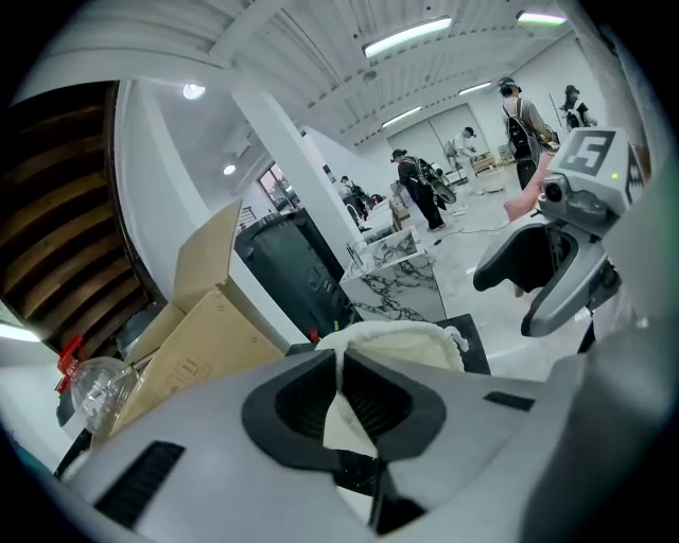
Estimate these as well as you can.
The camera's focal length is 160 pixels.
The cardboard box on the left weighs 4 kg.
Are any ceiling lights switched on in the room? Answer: Yes, several ceiling lights are on.
Distance from pixel 389,172 to the spot at 202,350 (metres)? Number only. Answer: 5.66
Give an estimate of the distance between pixel 335,132 and pixel 328,200. In metres, please. Number only. Answer: 3.28
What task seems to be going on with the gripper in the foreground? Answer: Handling a cream-coloured, soft-looking item
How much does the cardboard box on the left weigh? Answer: The cardboard box on the left weighs 4 kg.
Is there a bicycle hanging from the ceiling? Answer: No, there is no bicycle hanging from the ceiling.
